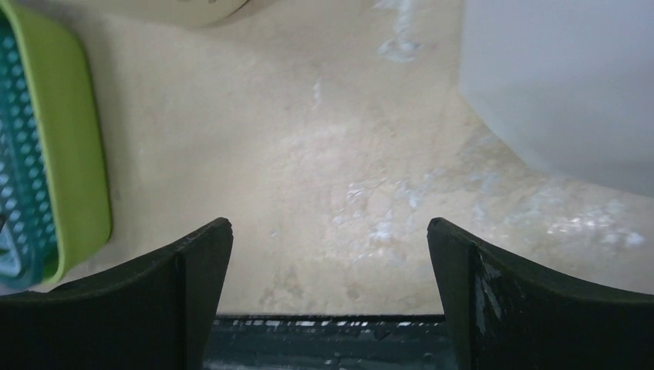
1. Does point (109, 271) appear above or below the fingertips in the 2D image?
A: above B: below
B
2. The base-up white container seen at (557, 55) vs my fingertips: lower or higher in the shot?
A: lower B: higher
B
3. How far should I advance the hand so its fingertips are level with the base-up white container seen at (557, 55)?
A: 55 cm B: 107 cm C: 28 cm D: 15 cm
D
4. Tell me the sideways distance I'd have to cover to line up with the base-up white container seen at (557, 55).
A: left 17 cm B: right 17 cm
B
